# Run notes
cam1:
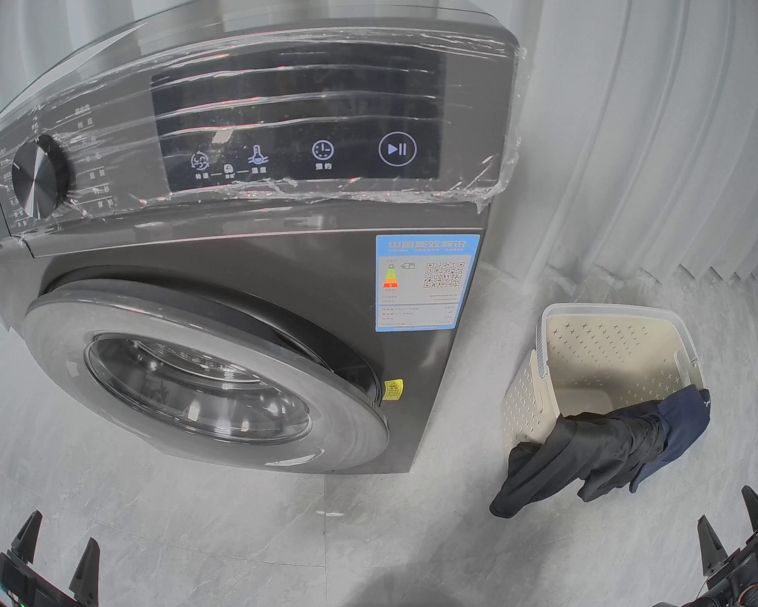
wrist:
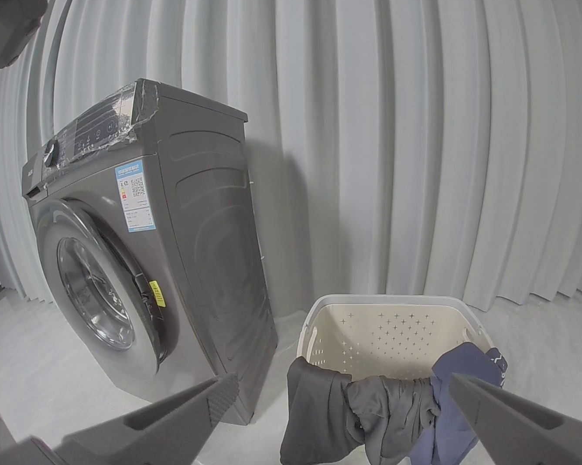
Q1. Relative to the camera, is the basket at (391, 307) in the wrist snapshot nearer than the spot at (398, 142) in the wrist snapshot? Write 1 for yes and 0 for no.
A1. 1

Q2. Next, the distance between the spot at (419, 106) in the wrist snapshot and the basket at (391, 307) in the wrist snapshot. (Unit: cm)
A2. 65.0 centimeters

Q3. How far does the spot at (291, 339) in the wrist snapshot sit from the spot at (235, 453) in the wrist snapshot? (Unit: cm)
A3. 48.7 centimeters

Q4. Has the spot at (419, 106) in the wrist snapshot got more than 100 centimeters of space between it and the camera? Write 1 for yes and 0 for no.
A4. 0

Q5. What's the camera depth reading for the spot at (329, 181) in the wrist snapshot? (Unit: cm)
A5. 80.9 centimeters

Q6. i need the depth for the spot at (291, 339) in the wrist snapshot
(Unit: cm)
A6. 87.7 centimeters

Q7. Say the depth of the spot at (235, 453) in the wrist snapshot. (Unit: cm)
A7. 44.8 centimeters

